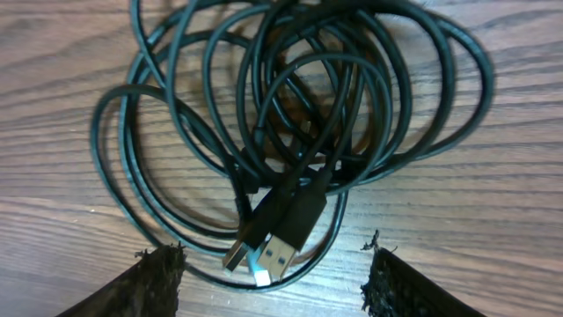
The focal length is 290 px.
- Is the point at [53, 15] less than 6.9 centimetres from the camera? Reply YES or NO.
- NO
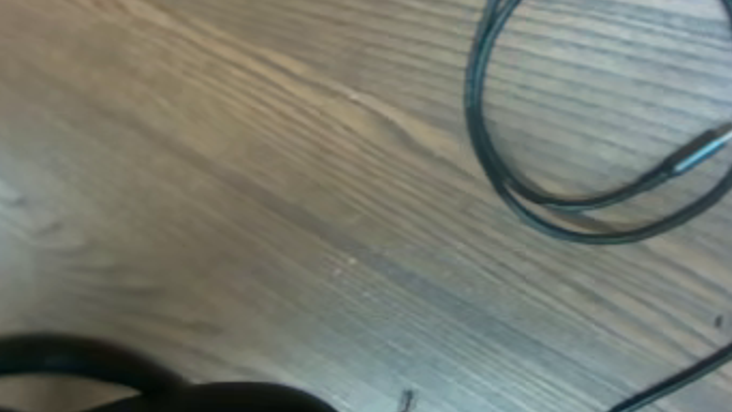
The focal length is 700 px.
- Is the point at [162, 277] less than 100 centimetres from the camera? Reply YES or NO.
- YES
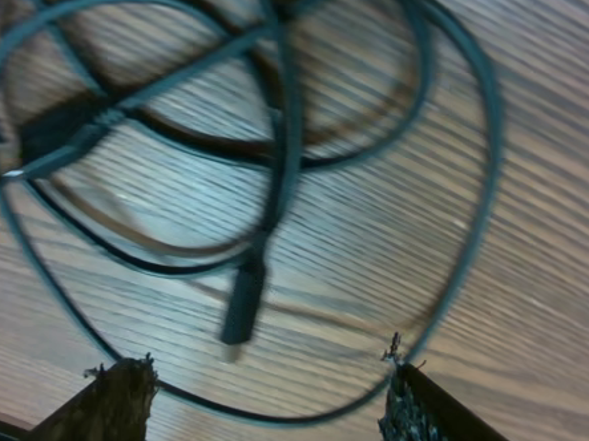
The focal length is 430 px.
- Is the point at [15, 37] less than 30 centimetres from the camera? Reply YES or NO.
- YES
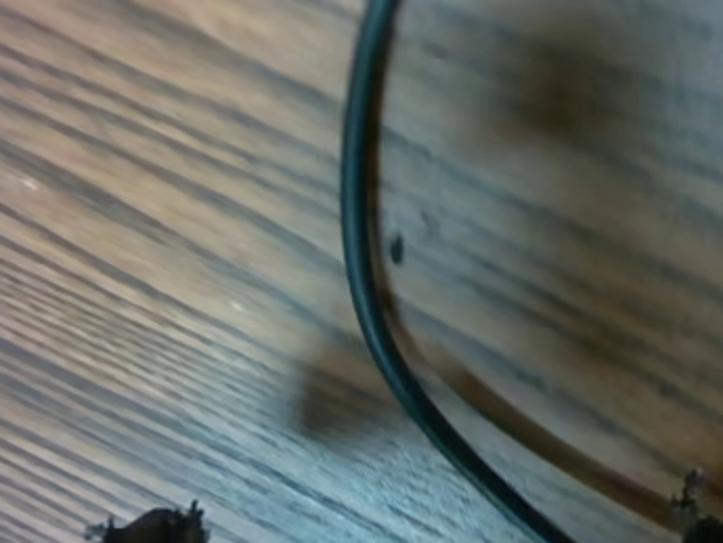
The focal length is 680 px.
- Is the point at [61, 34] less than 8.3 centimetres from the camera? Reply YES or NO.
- NO
